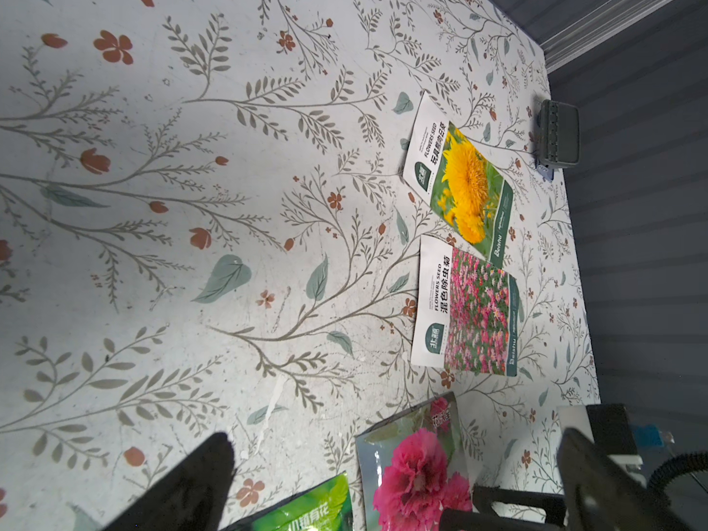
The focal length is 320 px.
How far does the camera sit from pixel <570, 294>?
19 in
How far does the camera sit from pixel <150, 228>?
7 in
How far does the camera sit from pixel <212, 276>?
8 in
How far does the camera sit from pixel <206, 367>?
7 in
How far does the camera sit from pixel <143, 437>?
7 in
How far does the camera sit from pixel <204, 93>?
8 in
